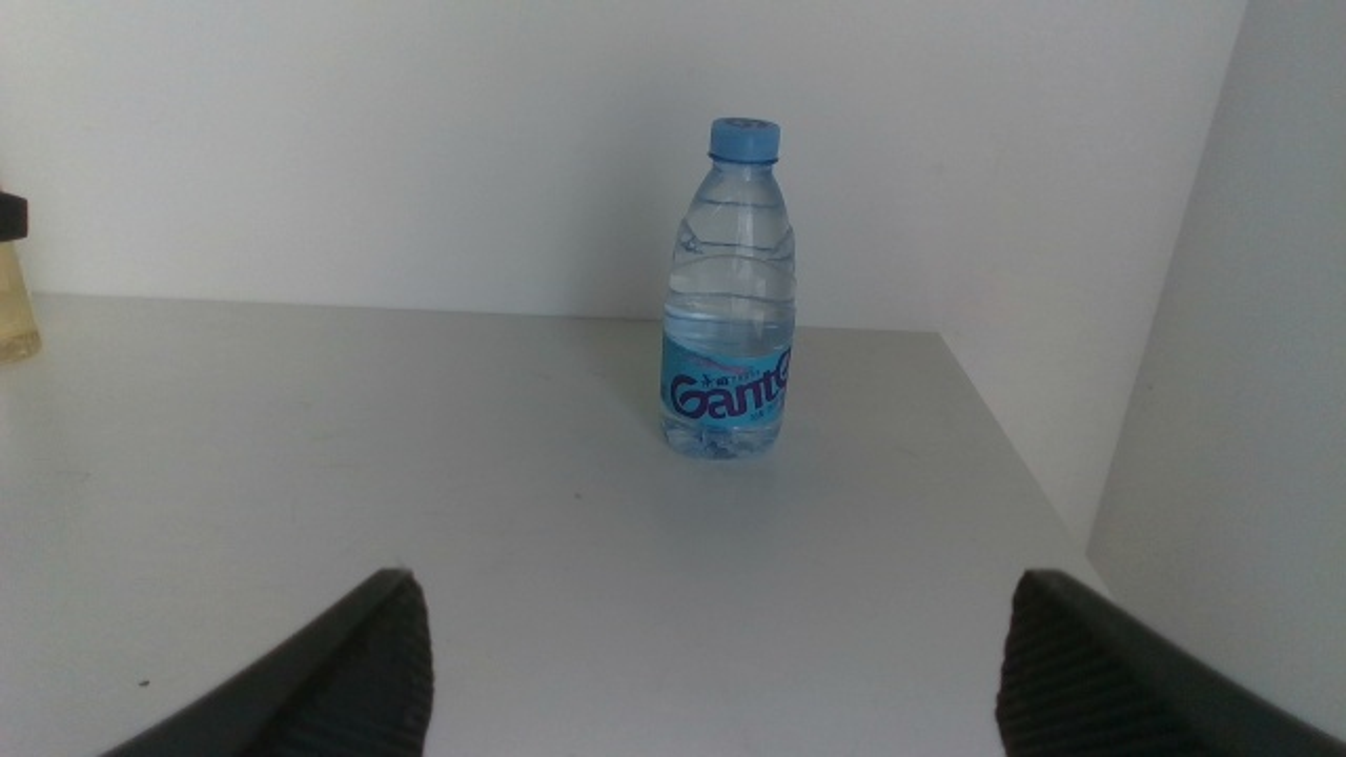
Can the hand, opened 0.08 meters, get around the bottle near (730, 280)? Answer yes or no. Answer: Yes
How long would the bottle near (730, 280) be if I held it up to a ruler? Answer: 0.172 meters end to end.
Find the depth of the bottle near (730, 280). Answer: Its depth is about 0.469 meters.
